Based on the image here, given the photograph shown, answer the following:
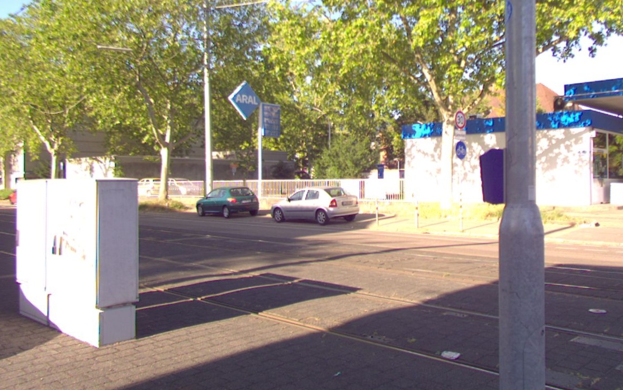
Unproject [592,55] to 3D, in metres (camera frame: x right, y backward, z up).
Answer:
(10.33, -19.35, 4.97)

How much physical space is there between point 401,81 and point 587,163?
8.74 metres

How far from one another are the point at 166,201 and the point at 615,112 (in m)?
24.6

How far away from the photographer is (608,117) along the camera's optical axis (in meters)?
22.8

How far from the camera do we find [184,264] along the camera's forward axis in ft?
32.3

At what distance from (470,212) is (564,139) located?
6053 mm

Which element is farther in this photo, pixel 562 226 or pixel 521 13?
pixel 562 226

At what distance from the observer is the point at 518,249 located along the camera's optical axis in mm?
12115

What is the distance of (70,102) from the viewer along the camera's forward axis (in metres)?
39.7

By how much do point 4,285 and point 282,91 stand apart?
83.3ft

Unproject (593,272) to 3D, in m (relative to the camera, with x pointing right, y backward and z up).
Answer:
(4.16, -7.87, -1.12)

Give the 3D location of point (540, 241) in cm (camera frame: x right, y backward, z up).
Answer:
(636, -1493, -127)

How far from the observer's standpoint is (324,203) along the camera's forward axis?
836 inches

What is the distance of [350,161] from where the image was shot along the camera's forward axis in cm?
3120

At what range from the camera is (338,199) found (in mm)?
21136

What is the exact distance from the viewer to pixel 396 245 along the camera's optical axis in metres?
12.5

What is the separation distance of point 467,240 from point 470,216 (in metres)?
5.43

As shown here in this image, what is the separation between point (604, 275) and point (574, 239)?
24.3 feet

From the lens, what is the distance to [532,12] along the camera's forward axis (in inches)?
71.7

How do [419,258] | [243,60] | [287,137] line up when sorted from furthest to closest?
[287,137] > [243,60] > [419,258]

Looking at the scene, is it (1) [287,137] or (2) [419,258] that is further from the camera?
(1) [287,137]

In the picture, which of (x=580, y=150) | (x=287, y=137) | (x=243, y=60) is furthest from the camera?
(x=287, y=137)

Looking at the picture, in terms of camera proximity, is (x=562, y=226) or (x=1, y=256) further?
(x=562, y=226)
